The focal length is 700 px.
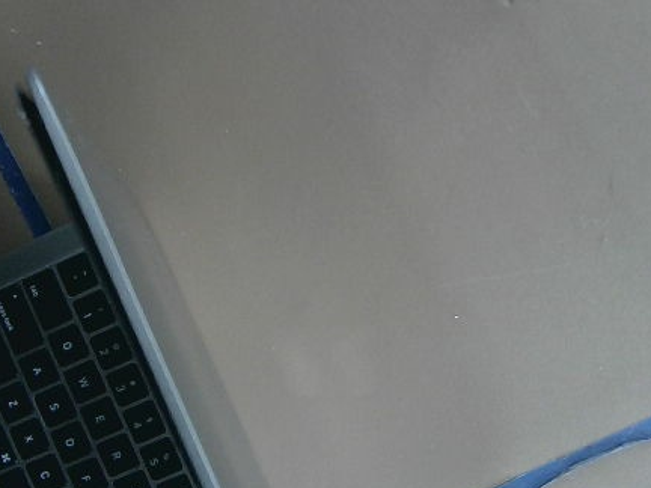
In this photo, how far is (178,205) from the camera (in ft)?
1.07

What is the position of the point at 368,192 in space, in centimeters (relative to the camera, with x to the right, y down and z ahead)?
(1.9, -2.4, 32.1)

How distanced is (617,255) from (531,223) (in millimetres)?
39

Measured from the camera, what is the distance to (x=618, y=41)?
1.020ft

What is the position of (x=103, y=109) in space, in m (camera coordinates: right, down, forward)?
(-0.105, -0.064, 0.326)

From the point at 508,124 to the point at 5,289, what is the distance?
246 mm

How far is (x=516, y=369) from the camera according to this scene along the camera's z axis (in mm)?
321

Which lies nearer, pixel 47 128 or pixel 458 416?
pixel 47 128

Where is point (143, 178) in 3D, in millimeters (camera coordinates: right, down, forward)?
(-86, -31, 326)

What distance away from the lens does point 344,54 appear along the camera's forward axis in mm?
318

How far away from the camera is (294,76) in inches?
12.59

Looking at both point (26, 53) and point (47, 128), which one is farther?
point (26, 53)

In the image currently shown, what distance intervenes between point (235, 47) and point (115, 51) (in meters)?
0.06

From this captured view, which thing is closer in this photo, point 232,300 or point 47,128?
point 47,128

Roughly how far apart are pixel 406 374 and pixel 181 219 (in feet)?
0.41

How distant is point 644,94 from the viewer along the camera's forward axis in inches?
12.26

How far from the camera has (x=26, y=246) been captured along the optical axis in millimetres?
328

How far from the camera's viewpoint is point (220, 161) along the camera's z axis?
0.32 metres

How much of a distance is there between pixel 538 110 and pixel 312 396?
6.45 inches

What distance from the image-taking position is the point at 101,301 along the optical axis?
32.5 cm

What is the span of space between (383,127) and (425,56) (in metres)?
0.04
